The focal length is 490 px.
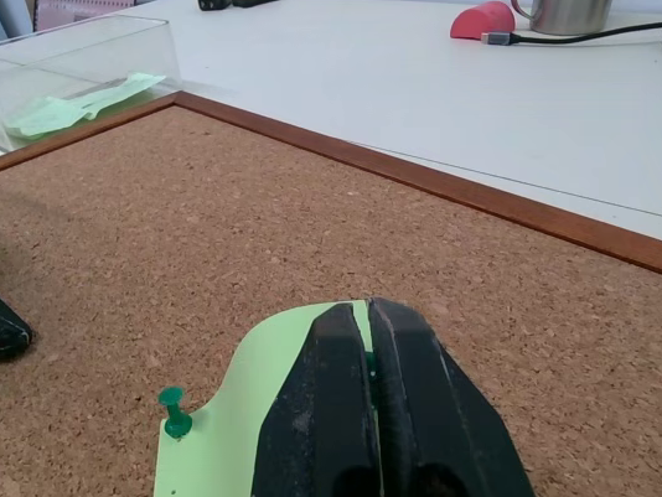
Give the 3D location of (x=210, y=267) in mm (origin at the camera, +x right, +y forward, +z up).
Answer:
(-48, 192, -7)

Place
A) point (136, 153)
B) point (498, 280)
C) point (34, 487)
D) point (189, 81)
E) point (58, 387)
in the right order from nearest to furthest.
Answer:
point (34, 487) < point (58, 387) < point (498, 280) < point (136, 153) < point (189, 81)

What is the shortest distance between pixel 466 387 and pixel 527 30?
505mm

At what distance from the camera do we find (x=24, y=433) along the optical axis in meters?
0.134

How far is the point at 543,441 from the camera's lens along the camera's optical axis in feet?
0.408

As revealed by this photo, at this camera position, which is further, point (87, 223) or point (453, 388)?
point (87, 223)

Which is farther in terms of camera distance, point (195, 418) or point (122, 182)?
point (122, 182)

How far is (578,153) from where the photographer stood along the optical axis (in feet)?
0.901

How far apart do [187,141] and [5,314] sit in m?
0.162

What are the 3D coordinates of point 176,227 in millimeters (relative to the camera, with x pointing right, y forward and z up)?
(-69, 217, 9)

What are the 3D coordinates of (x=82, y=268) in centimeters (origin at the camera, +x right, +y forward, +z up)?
(-10.2, 19.6, -0.8)

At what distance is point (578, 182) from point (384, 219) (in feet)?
0.358

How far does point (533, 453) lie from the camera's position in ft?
0.400

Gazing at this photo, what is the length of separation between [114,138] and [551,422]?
0.290 metres

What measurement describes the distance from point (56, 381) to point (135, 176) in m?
0.139

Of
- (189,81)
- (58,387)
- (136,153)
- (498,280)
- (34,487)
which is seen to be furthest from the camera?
(189,81)

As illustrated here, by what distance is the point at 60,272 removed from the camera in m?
0.196

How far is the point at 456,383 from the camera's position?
0.070m

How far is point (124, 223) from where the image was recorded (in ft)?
0.730

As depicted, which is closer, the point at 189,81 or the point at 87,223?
the point at 87,223

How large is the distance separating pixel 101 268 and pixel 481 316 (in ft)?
0.483

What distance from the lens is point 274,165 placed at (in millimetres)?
261

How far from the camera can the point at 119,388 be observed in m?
0.145
